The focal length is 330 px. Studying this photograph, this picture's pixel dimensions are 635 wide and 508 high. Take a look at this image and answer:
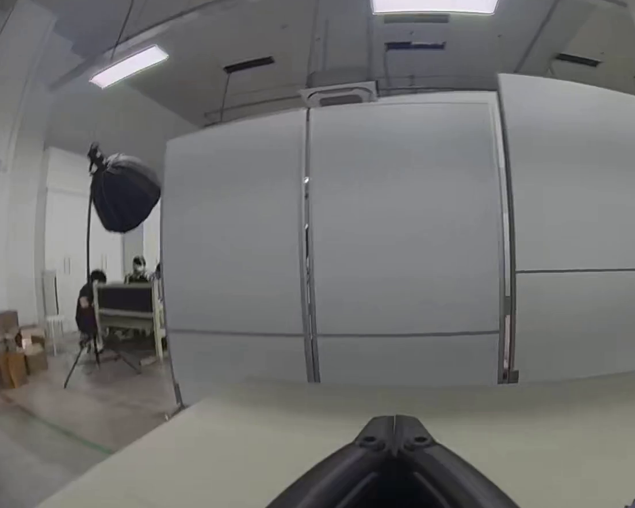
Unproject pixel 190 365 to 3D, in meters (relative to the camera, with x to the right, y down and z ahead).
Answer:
(-0.809, 0.655, 1.882)

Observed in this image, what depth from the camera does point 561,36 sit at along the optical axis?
376.6 centimetres

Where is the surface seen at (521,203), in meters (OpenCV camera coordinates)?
(0.992, -0.269, 1.384)

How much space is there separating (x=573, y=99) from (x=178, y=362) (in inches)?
110.88

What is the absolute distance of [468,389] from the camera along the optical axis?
1037 millimetres

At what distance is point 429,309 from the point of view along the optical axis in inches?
59.32

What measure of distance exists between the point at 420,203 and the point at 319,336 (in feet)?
2.767

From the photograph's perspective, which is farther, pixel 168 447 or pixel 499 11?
pixel 499 11

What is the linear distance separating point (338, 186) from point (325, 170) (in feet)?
0.381

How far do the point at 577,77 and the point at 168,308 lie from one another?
8.953 meters

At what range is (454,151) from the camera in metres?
1.498

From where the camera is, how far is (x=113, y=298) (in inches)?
140.92

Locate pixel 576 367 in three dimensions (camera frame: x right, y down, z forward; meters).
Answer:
(1.327, 0.593, 1.260)

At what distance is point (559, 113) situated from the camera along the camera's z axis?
132.8 cm

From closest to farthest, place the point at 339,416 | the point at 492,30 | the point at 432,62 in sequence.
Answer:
the point at 339,416
the point at 492,30
the point at 432,62

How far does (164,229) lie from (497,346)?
2.026 metres

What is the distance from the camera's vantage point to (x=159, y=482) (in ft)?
1.966

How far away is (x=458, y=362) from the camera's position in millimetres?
1456

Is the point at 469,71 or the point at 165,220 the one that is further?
the point at 469,71

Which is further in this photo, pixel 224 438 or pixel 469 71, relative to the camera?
pixel 469 71

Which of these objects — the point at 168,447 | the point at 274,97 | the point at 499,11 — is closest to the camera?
the point at 168,447

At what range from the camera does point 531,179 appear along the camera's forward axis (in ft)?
4.499

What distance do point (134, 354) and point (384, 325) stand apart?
3302 millimetres
